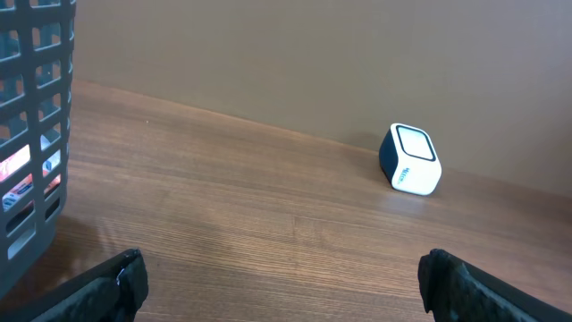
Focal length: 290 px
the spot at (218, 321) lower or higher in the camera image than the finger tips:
lower
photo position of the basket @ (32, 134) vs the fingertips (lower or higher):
higher
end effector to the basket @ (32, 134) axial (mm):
98
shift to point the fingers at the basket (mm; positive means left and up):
(159, 8)
